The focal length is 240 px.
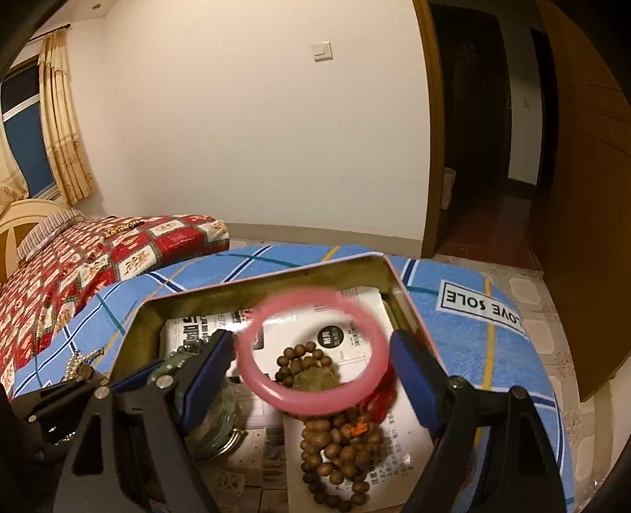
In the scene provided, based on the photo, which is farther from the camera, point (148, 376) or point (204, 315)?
point (204, 315)

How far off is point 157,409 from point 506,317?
0.228 m

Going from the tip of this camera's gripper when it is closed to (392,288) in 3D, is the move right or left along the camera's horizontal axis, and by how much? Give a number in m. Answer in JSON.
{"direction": "right", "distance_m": 0.055}

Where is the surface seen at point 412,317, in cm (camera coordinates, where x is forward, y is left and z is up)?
(12.1, -5.7, -2.6)

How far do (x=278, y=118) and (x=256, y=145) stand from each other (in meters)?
0.206

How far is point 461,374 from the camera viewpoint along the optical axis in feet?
0.392

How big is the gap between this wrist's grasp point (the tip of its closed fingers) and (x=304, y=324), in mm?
49

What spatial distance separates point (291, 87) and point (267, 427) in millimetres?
1231

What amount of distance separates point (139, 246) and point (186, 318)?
318mm

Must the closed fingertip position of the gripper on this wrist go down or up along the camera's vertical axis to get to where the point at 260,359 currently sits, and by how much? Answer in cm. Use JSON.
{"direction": "down", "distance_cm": 2.8}

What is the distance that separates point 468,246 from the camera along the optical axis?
4.119 feet

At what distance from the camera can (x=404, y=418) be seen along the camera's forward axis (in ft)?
0.357

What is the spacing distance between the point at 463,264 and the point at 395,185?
0.577 m

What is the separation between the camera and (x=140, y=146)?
56.06 inches

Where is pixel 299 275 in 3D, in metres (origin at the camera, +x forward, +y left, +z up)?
(0.171, 0.006, -0.004)

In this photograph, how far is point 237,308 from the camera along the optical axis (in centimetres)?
18.8

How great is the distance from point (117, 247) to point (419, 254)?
130.8cm

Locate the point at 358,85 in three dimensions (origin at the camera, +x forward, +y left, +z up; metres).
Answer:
(0.803, -0.215, 0.795)

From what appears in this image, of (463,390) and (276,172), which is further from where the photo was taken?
(276,172)

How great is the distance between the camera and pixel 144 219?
24.02 inches

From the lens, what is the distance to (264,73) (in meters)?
0.881

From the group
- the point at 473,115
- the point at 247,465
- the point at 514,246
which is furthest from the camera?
the point at 473,115

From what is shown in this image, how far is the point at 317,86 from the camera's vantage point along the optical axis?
0.866 meters

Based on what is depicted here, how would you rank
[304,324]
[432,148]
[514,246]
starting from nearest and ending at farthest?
[304,324] < [432,148] < [514,246]

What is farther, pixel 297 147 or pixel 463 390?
pixel 297 147

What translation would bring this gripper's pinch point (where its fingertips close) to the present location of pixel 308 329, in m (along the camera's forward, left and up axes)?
(0.046, 0.001, -0.007)

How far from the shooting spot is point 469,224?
144.5cm
